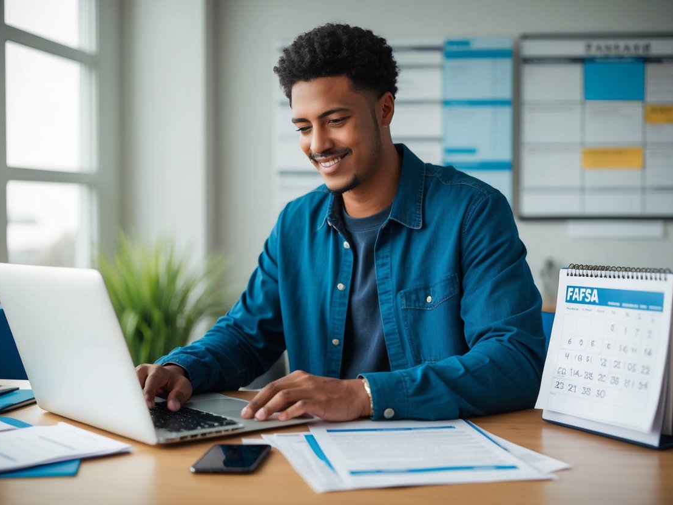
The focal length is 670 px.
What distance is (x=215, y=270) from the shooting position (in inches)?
135

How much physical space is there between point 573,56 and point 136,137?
87.3 inches

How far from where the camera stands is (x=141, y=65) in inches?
131

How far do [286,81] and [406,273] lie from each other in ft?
1.78

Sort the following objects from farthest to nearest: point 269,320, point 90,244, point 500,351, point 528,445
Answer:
point 90,244 > point 269,320 > point 500,351 > point 528,445

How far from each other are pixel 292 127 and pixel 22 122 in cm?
127

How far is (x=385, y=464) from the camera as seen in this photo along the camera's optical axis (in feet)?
2.86

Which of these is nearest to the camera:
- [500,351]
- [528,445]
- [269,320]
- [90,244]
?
[528,445]

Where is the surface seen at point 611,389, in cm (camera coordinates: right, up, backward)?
(41, -21, -100)

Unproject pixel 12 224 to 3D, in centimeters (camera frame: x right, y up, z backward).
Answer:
(-127, 11, -263)

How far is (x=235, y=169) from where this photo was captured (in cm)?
348

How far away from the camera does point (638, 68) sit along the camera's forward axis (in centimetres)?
326

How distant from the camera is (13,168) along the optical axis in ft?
8.52

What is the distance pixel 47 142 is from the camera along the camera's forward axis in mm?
2895

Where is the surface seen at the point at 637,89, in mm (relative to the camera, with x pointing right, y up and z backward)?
(1485, 804, -3264)

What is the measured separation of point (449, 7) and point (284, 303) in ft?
7.49

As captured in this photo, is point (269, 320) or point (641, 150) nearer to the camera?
point (269, 320)

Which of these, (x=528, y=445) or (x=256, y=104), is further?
(x=256, y=104)

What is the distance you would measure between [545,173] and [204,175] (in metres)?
1.70

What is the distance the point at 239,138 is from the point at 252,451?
8.92ft

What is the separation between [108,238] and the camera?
3298 millimetres

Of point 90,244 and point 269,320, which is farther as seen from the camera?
point 90,244

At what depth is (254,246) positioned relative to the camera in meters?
3.49
